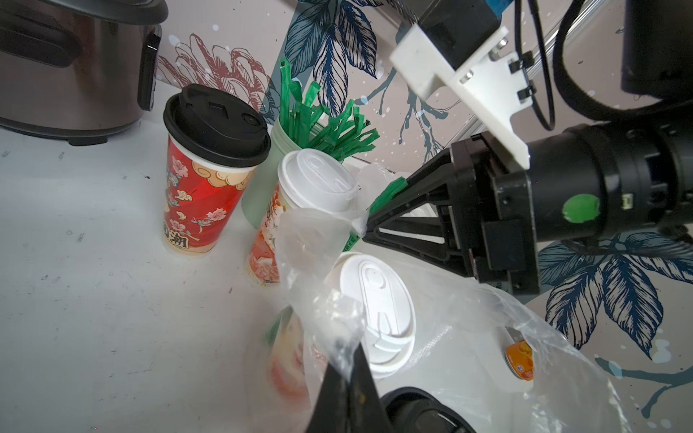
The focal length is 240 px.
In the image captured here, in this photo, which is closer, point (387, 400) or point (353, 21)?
point (387, 400)

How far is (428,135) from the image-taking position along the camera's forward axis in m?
0.86

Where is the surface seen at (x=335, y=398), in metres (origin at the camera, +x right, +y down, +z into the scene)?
(-0.003, 0.048, 0.066)

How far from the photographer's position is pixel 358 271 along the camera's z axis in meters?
0.18

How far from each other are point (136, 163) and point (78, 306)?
0.20 metres

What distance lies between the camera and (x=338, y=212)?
234 millimetres

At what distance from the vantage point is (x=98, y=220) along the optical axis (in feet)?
0.90

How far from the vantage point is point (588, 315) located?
21.56 inches

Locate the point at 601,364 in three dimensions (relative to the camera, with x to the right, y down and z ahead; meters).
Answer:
(0.552, 0.308, 0.522)

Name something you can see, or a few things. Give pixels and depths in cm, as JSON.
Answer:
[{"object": "bagged white-lid cup", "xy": [375, 311], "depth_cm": 16.2}]

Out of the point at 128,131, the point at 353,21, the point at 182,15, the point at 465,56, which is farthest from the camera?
the point at 353,21

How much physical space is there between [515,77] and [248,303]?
1.083 feet

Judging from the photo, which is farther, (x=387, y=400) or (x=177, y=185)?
(x=177, y=185)

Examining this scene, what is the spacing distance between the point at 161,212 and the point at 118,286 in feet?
0.33

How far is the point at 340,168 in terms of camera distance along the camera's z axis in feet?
0.90

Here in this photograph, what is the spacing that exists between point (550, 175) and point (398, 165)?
0.81 metres

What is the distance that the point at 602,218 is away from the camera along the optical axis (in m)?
0.12

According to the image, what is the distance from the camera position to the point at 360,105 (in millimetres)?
706
